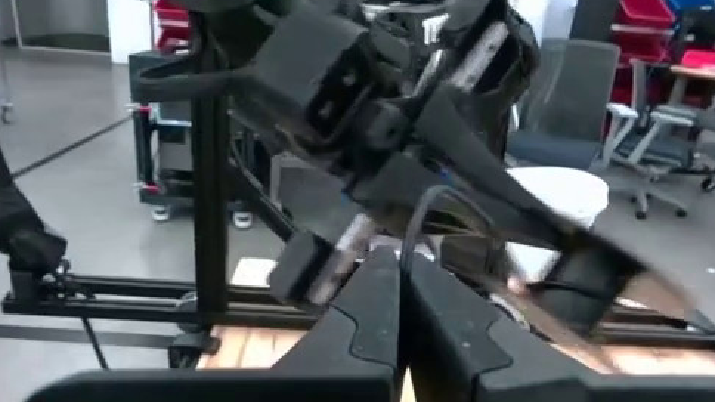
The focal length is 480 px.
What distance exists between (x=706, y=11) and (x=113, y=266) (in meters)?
4.693

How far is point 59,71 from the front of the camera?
536.9 centimetres

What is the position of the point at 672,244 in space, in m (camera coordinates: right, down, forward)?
(1.916, 0.263, 2.896)

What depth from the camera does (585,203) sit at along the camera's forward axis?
5.634 ft

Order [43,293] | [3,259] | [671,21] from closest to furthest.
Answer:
1. [43,293]
2. [3,259]
3. [671,21]

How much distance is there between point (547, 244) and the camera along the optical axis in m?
0.190

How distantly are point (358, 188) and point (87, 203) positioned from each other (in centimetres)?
286.4

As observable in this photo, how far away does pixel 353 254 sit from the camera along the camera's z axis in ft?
0.768

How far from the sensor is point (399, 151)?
0.220 m

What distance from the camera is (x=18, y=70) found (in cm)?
523.2

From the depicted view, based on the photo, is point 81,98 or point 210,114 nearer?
point 210,114

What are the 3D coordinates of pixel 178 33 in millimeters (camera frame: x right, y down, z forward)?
(-1411, -1320, 3702)

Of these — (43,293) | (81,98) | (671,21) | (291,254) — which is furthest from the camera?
(81,98)

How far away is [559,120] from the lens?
2865 millimetres

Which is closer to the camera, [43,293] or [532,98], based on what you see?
[43,293]

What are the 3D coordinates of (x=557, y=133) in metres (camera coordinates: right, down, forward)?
(1.212, -0.408, 2.880)

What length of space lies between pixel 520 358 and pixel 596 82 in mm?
3078

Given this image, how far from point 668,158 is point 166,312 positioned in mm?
3576

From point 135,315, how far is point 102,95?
5.008 m

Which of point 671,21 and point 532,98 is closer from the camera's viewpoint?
point 532,98

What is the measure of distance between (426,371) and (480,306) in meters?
0.015

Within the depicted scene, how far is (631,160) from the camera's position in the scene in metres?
3.248

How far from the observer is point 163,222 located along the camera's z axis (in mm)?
2528
